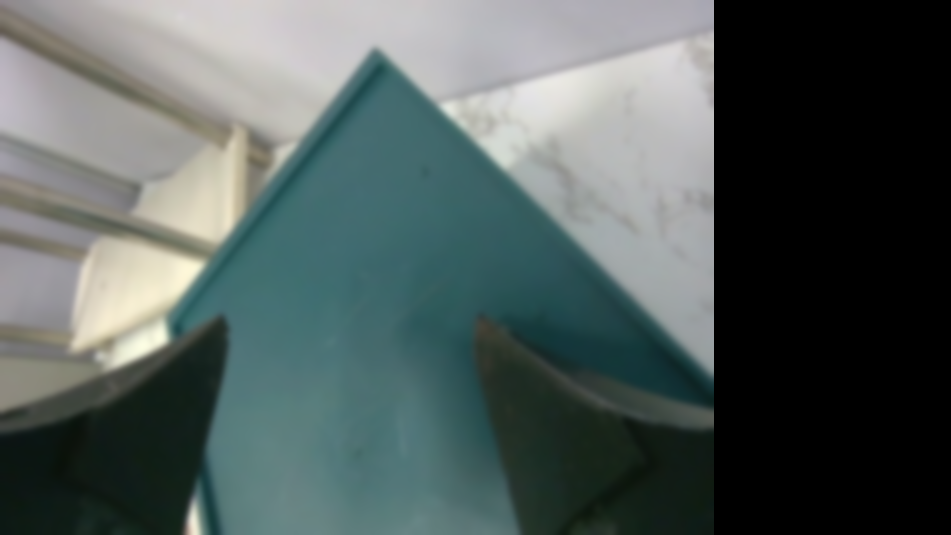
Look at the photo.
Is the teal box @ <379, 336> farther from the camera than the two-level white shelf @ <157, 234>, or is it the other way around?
the two-level white shelf
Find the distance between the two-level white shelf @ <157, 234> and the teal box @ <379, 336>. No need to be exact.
0.32 meters
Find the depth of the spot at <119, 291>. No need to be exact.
0.66 meters
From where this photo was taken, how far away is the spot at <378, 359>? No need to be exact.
0.18 meters
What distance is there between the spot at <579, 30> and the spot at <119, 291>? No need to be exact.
0.66 meters
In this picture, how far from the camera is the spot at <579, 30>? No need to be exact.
0.30 meters
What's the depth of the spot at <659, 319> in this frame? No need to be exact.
0.25 meters
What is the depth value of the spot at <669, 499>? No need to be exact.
0.06 meters
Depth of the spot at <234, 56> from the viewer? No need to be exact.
0.41 meters
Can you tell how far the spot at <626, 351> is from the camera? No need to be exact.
0.12 meters
